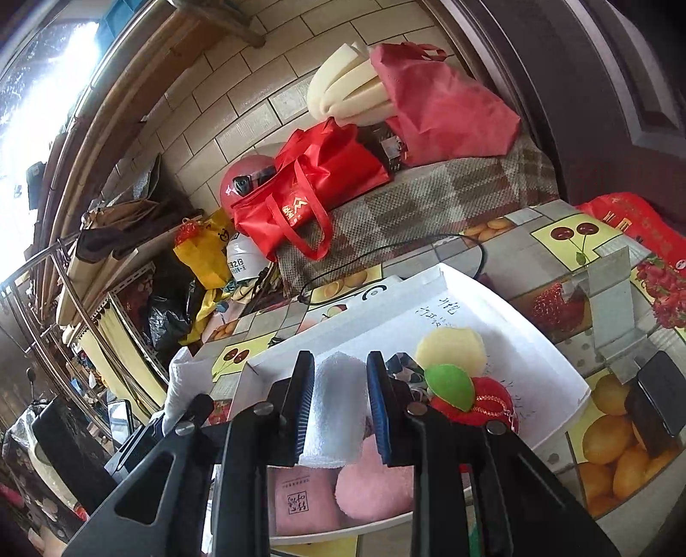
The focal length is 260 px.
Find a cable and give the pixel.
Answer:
(386, 248)

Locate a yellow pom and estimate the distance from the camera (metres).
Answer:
(450, 349), 0.208 metres

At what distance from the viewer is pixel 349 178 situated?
1.783 ft

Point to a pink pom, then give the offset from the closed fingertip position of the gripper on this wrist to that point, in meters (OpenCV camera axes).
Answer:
(377, 484), offset (0.022, 0.081, -0.002)

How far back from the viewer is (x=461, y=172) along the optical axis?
1.494 feet

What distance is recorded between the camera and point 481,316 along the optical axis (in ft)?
0.822

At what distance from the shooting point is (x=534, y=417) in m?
0.140

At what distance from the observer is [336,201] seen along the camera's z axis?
1.869 ft

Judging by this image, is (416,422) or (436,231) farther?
(436,231)

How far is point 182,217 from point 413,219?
87.5 centimetres

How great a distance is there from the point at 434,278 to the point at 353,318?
11.4 centimetres

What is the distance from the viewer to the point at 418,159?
530 mm

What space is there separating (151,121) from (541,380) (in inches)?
59.16

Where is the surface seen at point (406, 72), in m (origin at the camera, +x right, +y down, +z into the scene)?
(0.136, -0.445, 0.391)

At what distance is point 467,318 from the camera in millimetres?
264

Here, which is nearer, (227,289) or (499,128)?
(499,128)

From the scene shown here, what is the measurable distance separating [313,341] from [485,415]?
0.787 feet

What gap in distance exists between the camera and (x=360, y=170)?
1.795 ft

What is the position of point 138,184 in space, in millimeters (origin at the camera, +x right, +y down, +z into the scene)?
(-857, -453, 816)

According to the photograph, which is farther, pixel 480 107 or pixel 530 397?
pixel 480 107

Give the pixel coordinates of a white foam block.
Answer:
(337,407)

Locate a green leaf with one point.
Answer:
(450,385)

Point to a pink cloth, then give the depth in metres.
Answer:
(300,501), 0.144 metres
